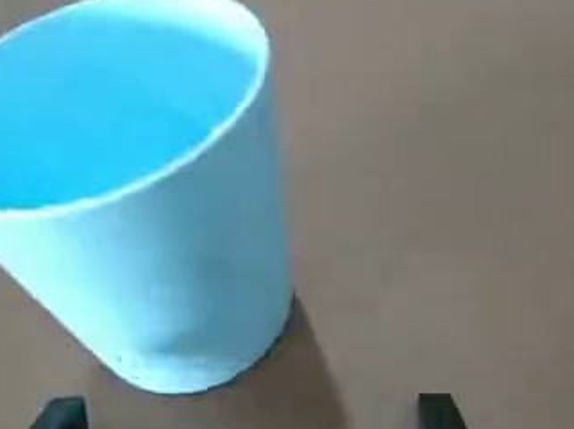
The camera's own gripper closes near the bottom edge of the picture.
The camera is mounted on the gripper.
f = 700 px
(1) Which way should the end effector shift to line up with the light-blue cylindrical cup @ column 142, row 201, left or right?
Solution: Left
